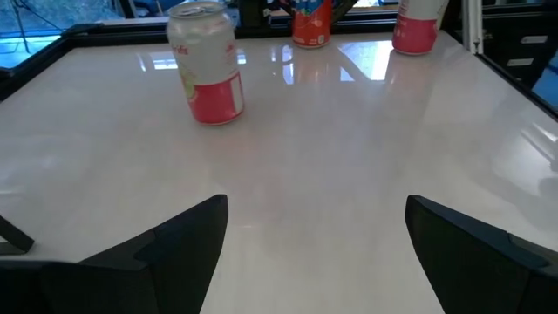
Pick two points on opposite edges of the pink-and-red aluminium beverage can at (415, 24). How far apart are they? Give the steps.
Physical size ≈ 6.1 cm
Edge pixels: (396, 21), (437, 29)
Size in pixels = √((437 − 396)² + (29 − 21)²) = 42 px
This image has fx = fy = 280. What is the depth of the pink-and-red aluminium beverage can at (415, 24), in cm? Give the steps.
Depth = focal length × physical size / size in pixels = 280 × 6.1 / 42 = 40.7 cm
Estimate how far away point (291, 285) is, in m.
0.204
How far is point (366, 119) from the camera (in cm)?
34.2
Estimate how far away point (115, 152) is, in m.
0.319
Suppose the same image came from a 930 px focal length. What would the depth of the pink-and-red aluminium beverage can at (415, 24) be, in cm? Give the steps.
Depth = focal length × physical size / size in pixels = 930 × 6.1 / 42 = 135.1 cm
